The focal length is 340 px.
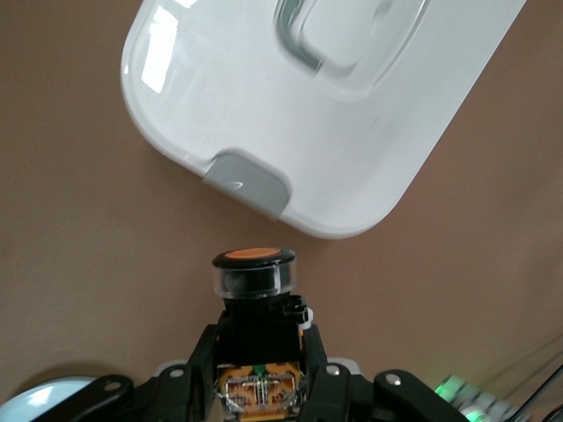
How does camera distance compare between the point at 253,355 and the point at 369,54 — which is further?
the point at 369,54

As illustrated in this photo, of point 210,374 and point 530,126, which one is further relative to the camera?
point 530,126

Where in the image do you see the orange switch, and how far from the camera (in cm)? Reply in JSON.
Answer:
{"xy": [254, 282], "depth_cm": 13.6}

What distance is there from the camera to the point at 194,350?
0.449 feet

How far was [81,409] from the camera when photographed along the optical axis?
97 mm

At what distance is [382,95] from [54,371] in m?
0.489

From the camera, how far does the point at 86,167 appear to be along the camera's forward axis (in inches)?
14.71

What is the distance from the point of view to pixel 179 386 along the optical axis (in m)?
0.109

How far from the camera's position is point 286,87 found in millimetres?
245

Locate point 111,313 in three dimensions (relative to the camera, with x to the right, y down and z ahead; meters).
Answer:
(-0.213, 0.122, 0.418)

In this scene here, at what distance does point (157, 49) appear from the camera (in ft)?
0.736

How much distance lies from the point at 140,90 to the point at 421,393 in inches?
9.18

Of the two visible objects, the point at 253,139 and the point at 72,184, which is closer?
the point at 253,139

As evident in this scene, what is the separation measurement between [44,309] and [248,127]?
0.350m

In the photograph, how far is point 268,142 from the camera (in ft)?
0.825

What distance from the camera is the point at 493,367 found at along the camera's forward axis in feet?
1.828

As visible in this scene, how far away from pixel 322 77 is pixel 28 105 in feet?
1.017

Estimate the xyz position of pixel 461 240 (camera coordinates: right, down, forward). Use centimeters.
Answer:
(25.3, 3.7, 48.5)
